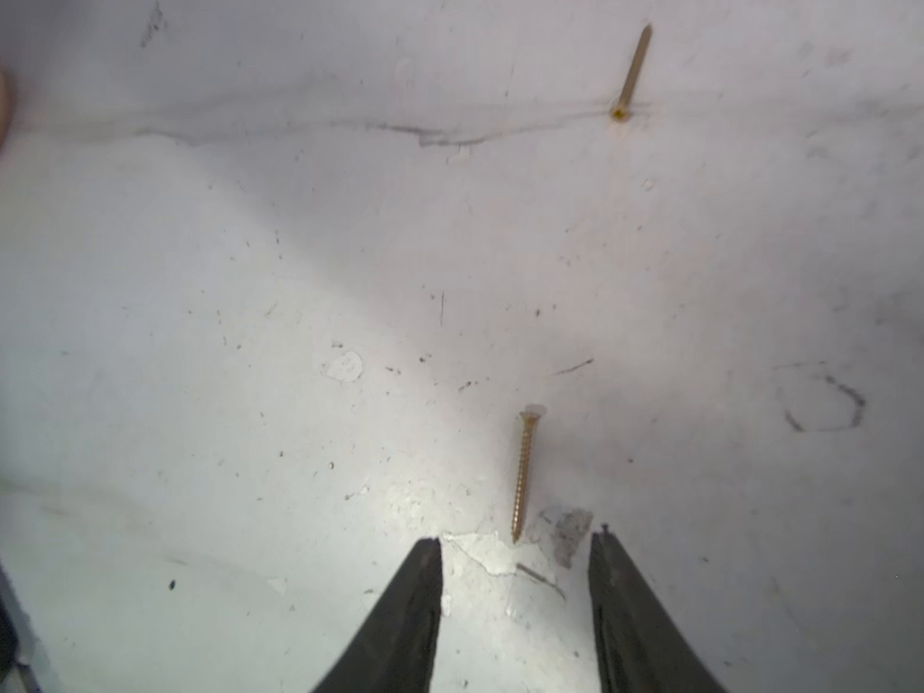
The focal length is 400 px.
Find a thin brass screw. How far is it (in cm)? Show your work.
Location: (621, 113)
Opposite edges: (617, 121), (652, 33)
Apparent size = √((652 − 617)² + (121 − 33)²) = 95 px
Actual size ≈ 3.7 cm
Distance from the camera = focal length × actual size / apparent size = 400 × 3.7 / 95 = 15.6 cm
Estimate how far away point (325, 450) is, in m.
0.155
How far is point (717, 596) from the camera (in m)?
0.116
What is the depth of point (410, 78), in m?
0.177
